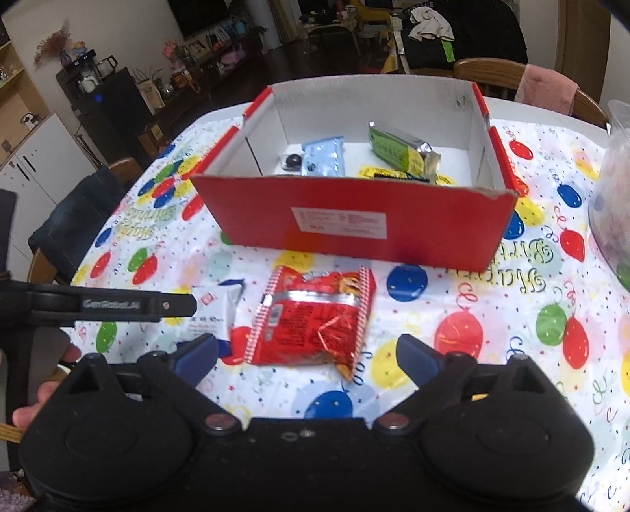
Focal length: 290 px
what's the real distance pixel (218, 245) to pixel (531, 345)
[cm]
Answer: The direct distance between pixel (218, 245) and pixel (531, 345) works out to 35.6 centimeters.
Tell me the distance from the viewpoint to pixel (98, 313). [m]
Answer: Pixel (98, 313) sits 0.135 meters from the camera.
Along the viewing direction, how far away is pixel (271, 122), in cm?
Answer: In camera coordinates, pixel (271, 122) has a depth of 38.1 centimeters.
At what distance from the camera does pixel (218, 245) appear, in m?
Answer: Seen from the camera, pixel (218, 245) lies at a depth of 0.350 meters.
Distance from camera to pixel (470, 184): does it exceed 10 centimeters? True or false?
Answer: True
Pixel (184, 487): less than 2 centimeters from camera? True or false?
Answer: False
